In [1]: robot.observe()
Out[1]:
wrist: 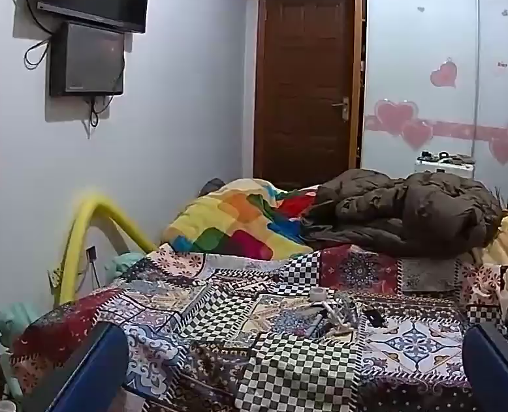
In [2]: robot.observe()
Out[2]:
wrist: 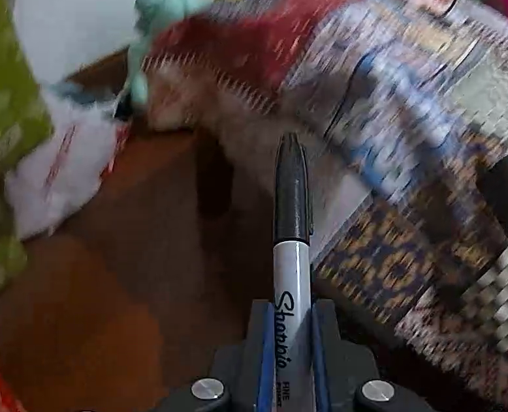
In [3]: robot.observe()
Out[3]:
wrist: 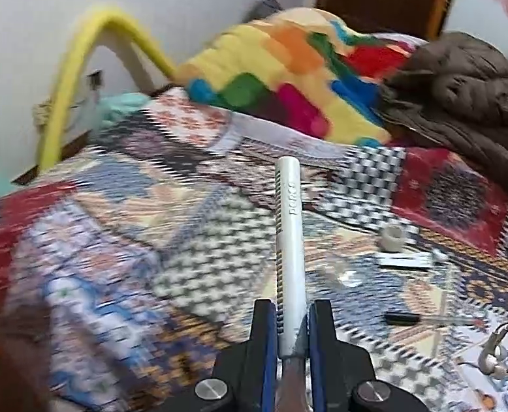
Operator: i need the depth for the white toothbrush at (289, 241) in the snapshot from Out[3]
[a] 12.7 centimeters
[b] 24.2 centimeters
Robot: [a]
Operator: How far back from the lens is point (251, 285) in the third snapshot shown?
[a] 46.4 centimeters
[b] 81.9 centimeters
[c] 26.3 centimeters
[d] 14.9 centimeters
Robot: [a]
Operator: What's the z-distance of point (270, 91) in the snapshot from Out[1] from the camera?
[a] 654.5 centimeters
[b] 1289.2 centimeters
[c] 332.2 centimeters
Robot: [c]
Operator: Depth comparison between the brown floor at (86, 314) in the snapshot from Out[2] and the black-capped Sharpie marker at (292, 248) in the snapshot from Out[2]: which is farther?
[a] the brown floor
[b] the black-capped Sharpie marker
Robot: [a]
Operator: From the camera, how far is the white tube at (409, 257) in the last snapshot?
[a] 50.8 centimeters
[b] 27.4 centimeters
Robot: [a]
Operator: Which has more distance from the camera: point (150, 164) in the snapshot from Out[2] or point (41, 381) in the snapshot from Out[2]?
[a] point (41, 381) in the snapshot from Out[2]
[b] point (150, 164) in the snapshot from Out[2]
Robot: [b]
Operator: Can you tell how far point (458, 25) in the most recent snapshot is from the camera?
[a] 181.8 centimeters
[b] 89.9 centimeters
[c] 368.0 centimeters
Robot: [a]
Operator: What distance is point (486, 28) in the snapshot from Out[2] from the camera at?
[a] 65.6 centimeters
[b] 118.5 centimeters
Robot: [a]
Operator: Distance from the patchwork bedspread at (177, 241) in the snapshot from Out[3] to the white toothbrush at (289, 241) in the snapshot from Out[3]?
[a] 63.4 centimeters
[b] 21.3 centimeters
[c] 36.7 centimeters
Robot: [c]
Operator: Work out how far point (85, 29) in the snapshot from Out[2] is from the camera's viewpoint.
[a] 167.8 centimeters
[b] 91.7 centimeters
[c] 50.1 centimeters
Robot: [b]
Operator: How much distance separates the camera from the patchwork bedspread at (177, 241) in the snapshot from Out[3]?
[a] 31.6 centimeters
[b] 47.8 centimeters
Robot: [b]
